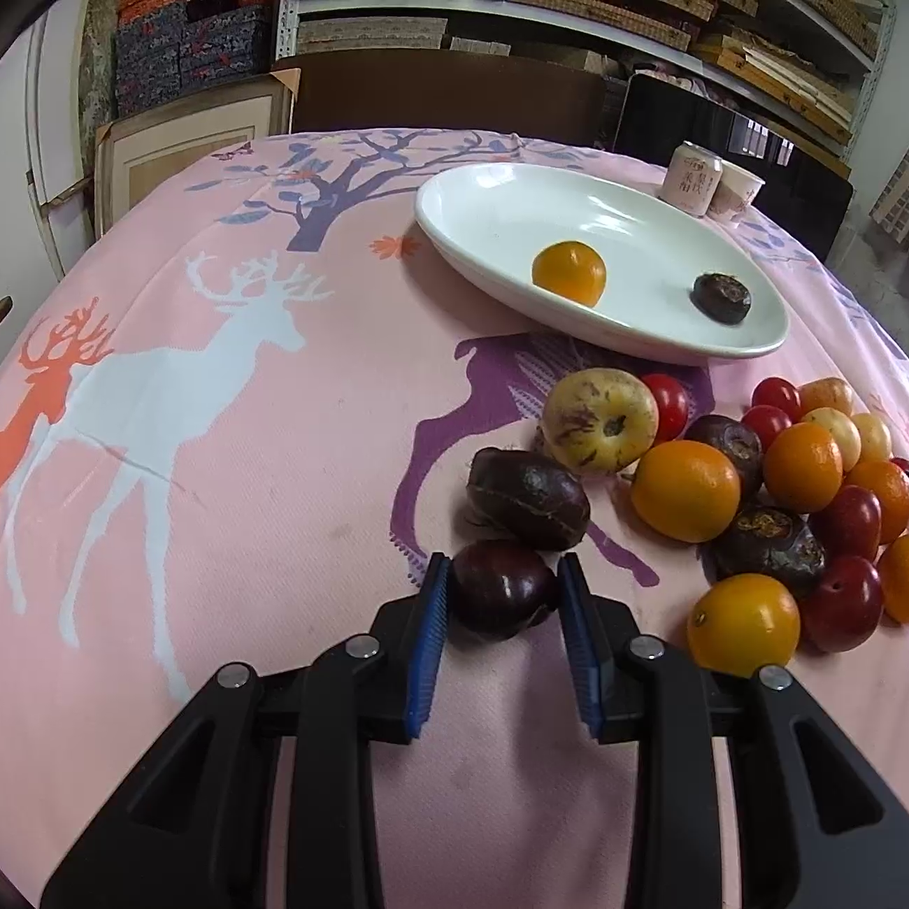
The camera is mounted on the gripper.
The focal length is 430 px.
If arms enter from the left and right edges of the photo and the nearer arm always does the grasp, should the right arm take the red cherry tomato near [779, 392]?
[1] no [2] yes
-> 2
If the dark brown fruit near [522, 490] drifted to the left in the image, would it gain clearance from the red cherry tomato near [779, 392]?
[1] yes [2] no
-> 1
If a second camera were placed far out along the first camera's view direction, facing back at it, which object would it see as more distant, the dark brown fruit near [522, 490] or the red cherry tomato near [779, 392]?
[1] the dark brown fruit [2] the red cherry tomato
-> 1
